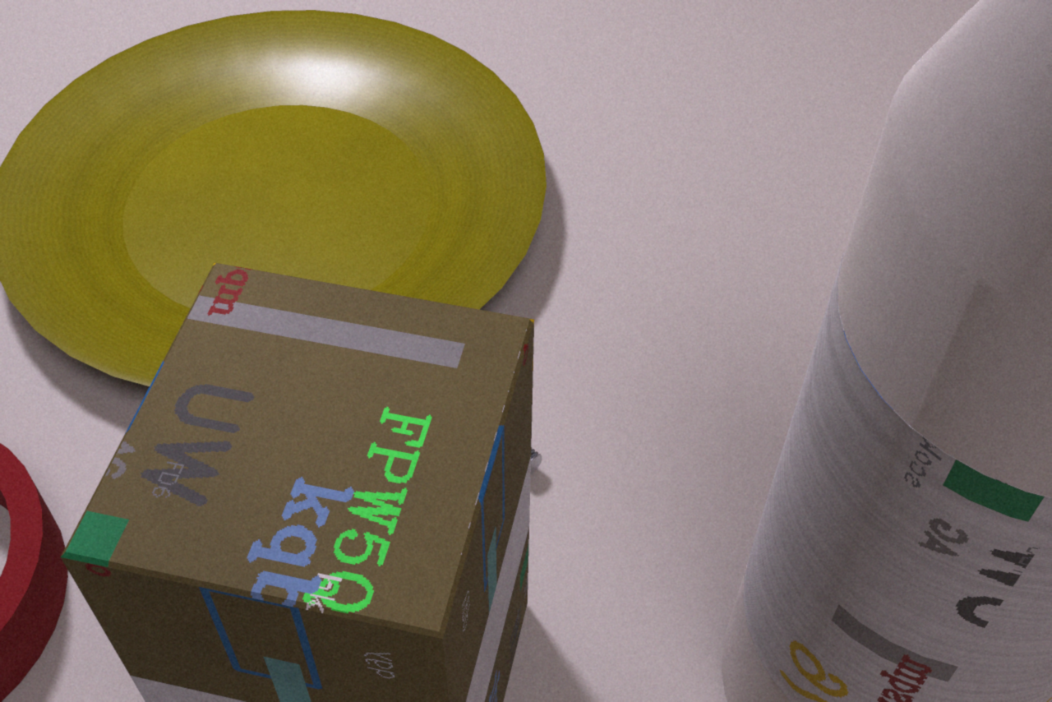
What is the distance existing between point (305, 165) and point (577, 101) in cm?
11.0

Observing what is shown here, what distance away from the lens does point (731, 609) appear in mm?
340

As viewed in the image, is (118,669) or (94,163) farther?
(94,163)

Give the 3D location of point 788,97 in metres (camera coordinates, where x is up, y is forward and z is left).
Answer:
(0.100, 0.479, -0.103)

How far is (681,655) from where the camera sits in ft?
1.09

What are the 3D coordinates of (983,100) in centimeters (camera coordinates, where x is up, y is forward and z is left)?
(3.4, 16.6, -6.3)

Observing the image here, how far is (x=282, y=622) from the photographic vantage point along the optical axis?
21.0cm

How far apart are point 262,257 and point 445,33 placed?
0.14m

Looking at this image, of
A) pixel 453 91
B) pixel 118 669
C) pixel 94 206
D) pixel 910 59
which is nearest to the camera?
pixel 118 669

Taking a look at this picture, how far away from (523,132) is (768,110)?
10.3cm

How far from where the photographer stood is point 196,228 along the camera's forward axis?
425mm

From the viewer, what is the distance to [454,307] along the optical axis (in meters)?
0.24

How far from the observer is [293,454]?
0.22 m

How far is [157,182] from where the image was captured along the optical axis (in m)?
0.44

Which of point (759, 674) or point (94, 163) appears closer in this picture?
point (759, 674)

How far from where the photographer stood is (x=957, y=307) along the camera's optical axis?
0.17 meters

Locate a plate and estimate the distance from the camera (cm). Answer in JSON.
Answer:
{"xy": [263, 177], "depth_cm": 44.1}

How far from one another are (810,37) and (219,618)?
379mm
